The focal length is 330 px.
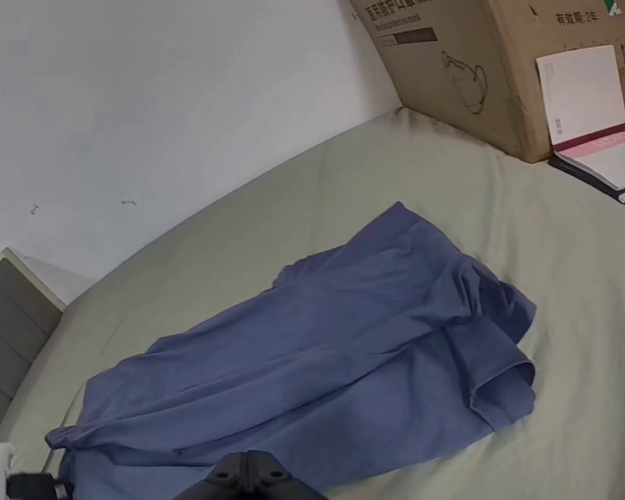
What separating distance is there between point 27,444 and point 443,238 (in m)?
0.864

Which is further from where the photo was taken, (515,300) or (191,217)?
(191,217)

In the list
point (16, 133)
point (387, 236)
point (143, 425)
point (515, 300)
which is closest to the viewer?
point (515, 300)

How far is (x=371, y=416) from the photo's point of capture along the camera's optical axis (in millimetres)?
252

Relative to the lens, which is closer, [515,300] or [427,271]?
[515,300]

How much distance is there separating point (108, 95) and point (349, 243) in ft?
2.922

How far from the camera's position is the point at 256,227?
2.284ft

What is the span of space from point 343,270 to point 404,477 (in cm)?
25.6

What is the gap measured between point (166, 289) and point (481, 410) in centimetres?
64.9

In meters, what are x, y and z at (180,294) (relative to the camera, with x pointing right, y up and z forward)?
(-0.262, -0.083, 0.615)

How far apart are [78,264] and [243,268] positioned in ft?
3.077

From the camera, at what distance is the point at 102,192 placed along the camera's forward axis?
97.2cm

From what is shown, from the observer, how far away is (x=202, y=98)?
898mm

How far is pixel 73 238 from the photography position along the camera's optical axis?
3.360 feet

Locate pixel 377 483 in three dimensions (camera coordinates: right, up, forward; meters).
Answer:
(0.059, -0.172, 0.207)

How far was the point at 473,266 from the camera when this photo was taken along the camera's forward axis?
0.304 meters

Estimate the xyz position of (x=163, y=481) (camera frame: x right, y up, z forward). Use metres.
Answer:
(-0.149, -0.239, 0.260)

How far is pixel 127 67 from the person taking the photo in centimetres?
80.3

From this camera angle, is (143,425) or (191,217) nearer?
(143,425)

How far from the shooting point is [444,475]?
19.3 centimetres

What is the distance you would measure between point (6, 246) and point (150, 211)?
70.6 cm

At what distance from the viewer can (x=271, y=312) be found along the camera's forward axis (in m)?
0.421

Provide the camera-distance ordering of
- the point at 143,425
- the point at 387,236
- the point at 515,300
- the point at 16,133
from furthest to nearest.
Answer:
the point at 16,133
the point at 387,236
the point at 143,425
the point at 515,300
